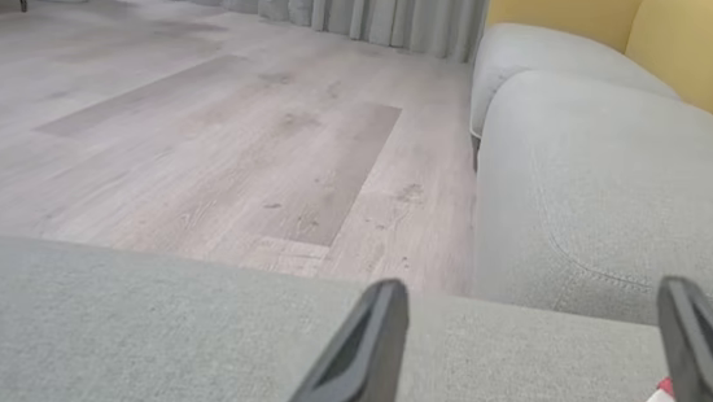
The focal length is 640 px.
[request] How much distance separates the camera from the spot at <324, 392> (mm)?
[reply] Looks like 83 millimeters.
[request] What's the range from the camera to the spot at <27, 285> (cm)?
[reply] Somewhere near 36.1 centimeters.
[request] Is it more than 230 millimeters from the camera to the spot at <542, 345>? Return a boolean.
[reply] True
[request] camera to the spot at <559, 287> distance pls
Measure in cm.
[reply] Somewhere near 55.3 centimeters.
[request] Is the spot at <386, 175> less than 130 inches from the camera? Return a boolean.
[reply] True
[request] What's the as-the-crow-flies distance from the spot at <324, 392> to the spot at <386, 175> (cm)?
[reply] It's about 158.8 centimeters.
